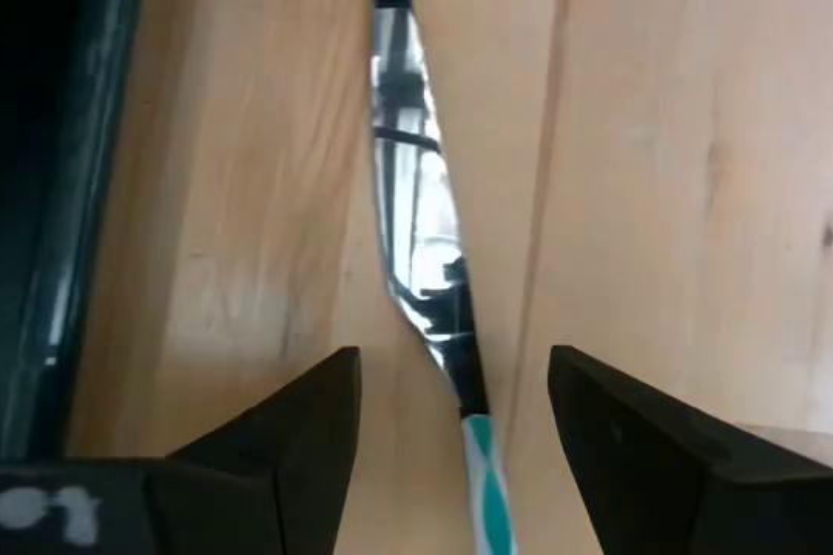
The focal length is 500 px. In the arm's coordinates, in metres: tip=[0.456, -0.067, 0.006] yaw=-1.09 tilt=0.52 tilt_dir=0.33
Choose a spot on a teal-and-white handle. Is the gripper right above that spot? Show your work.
Teal-and-white handle: at (488, 478)
Spot straight below the gripper: (455, 369)
Offset right in the image ≈ 0.007 m
Offset up in the image ≈ -0.025 m
Image right, in the arm's axes = (cos(yaw), sin(yaw)) = (cos(-1.09), sin(-1.09)) = (0.462, -0.887)
Image up, in the arm's axes = (-sin(yaw), cos(yaw)) = (0.887, 0.462)
Move = offset right × image right + offset up × image up = 0.007 × (0.462, -0.887) + (-0.025) × (0.887, 0.462) = (-0.019, -0.018) m
New position = tip + move = (0.456, -0.067) + (-0.019, -0.018) = (0.437, -0.085) m
Length of the move = √((-0.019)² + (-0.018)²) = 0.026 m
Lined up (within 0.02 m)? 0.026 ≥ 0.02, so no
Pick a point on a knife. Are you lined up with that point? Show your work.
Knife: at (420, 232)
Spot straight below the gripper: (455, 369)
Offset right in the image ≈ -0.008 m
Offset up in the image ≈ 0.031 m
Image right, in the arm's axes = (cos(yaw), sin(yaw)) = (cos(-1.09), sin(-1.09)) = (0.462, -0.887)
Image up, in the arm's axes = (-sin(yaw), cos(yaw)) = (0.887, 0.462)
Move = offset right × image right + offset up × image up = -0.008 × (0.462, -0.887) + 0.031 × (0.887, 0.462) = (0.024, 0.021) m
New position = tip + move = (0.456, -0.067) + (0.024, 0.021) = (0.480, -0.046) m
Length of the move = √(0.024² + 0.021²) = 0.032 m
Lined up (within 0.02 m)? 0.032 ≥ 0.02, so no
